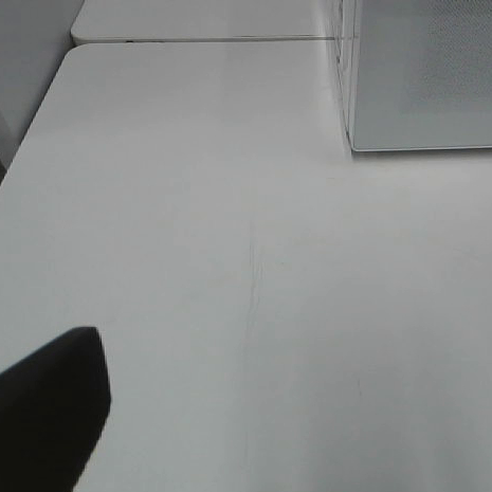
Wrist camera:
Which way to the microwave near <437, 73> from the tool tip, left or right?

Right

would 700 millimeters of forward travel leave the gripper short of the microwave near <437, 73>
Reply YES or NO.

NO

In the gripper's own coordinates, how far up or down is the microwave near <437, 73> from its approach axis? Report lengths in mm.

Up: 36 millimeters

